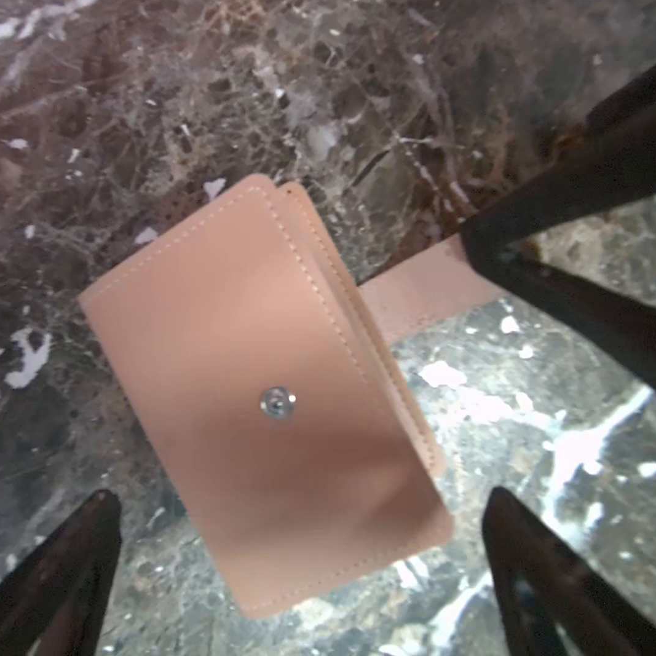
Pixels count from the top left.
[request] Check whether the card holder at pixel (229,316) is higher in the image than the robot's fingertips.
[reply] yes
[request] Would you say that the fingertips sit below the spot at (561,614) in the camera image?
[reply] no
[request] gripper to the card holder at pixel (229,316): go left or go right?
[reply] left
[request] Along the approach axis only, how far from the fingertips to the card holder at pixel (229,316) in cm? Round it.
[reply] 3
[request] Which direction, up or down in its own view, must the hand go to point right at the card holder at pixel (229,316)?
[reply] up
